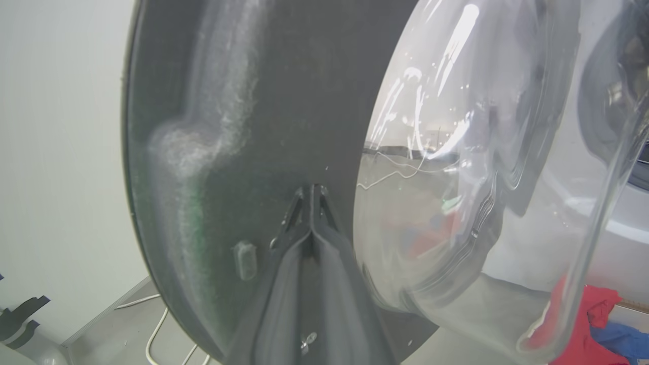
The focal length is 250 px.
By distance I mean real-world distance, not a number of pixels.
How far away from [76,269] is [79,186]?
18.9cm

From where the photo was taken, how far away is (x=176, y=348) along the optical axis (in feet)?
1.863

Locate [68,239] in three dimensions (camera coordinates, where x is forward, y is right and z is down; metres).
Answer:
(0.496, -0.532, 0.136)

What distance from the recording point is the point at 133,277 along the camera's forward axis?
25.91 inches

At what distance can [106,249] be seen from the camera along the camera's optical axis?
1.878 feet

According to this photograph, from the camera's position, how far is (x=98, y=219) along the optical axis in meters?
0.541

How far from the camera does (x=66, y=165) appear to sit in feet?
1.618

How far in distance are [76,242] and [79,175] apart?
14.5 cm

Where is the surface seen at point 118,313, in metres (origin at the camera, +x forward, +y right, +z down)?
(0.669, -0.571, 0.390)

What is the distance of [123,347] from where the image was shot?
0.582m

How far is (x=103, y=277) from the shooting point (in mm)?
583

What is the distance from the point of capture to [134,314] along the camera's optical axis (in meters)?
0.665

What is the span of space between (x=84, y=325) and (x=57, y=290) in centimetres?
14.1

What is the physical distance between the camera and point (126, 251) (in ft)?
2.033

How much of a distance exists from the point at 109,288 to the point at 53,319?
12.0 centimetres

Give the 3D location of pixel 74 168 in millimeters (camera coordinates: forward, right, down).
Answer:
(498, -518, -15)
